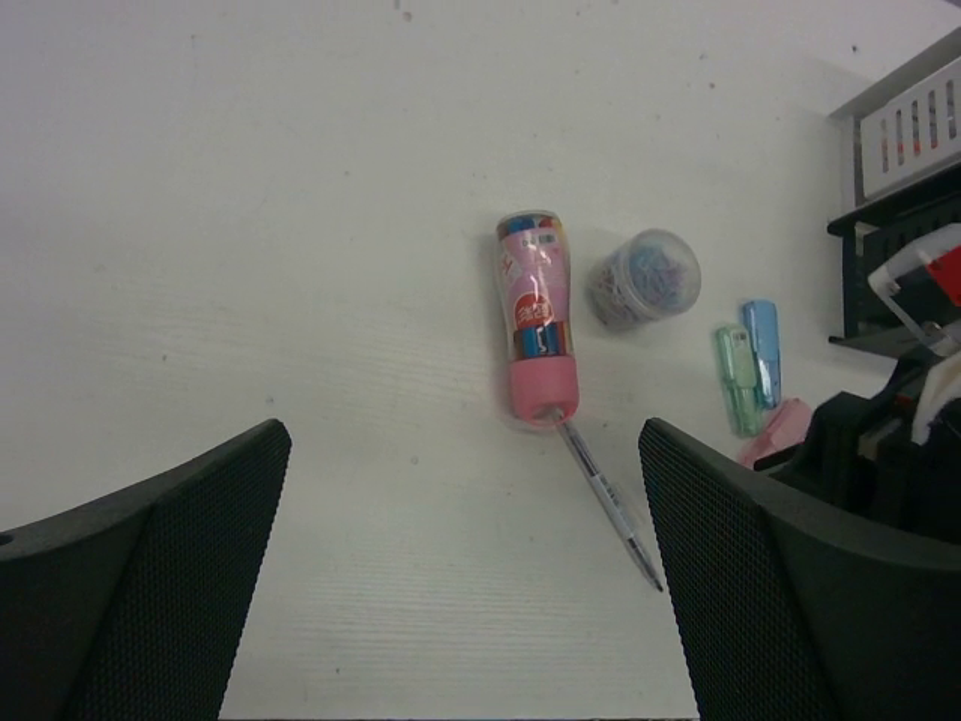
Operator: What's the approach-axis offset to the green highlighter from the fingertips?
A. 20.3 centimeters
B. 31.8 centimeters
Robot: A
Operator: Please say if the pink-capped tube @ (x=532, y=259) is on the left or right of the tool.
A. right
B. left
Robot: A
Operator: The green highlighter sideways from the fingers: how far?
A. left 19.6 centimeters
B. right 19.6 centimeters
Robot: B
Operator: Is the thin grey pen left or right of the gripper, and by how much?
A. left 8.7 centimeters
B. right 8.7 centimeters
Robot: B
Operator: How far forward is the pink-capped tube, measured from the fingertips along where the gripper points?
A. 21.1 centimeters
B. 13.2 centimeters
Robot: A
